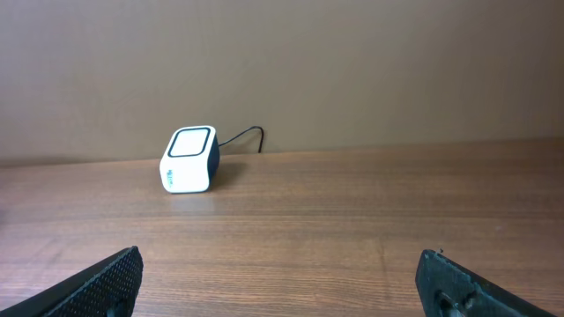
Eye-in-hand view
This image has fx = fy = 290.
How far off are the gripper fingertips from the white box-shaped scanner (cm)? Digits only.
44.0
